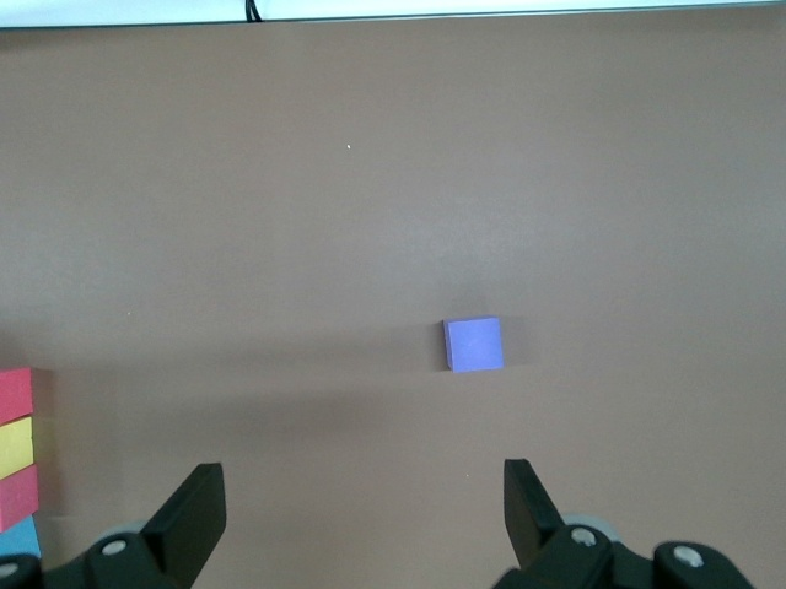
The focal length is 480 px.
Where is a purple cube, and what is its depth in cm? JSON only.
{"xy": [473, 338], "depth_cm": 55.7}
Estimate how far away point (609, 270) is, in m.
0.617
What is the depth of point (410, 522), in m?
0.620
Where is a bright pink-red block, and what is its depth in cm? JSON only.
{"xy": [15, 381], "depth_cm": 58.9}
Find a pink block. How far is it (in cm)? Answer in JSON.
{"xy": [26, 506], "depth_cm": 59.6}
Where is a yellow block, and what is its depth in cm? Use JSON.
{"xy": [17, 432], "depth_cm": 59.1}
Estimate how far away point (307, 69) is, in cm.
60.9
